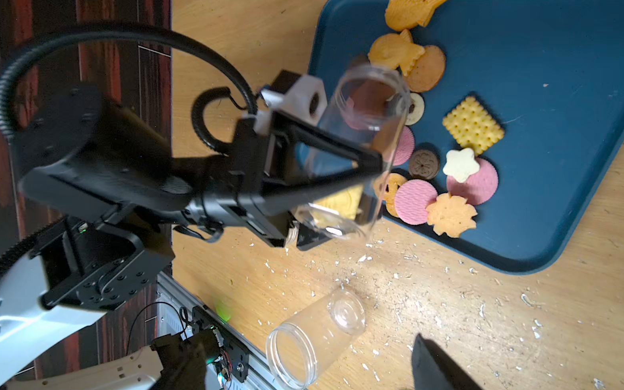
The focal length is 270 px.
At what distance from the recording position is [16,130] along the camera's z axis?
13.9cm

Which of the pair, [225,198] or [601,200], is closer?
[225,198]

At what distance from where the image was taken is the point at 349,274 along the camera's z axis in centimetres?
35.7

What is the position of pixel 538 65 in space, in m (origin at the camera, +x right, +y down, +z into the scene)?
(0.186, -0.099, 0.228)

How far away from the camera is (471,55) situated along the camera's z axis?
25.6cm

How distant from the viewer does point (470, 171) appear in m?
0.253

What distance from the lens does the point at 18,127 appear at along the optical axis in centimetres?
14.0

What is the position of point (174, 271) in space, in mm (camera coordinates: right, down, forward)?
(-362, 188, 686)

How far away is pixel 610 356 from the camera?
21.2 centimetres

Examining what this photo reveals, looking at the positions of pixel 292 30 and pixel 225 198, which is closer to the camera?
pixel 225 198

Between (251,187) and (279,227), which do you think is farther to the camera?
(279,227)

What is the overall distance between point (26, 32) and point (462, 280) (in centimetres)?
80.5

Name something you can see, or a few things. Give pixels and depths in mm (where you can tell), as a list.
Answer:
- yellow cookie [341, 203]: 183 mm
- jar [364, 133]

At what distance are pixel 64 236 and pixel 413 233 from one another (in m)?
0.317

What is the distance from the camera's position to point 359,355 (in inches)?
13.98

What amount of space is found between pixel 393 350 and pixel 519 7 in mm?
347

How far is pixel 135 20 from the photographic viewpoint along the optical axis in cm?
61.8

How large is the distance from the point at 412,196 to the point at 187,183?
21.5 cm
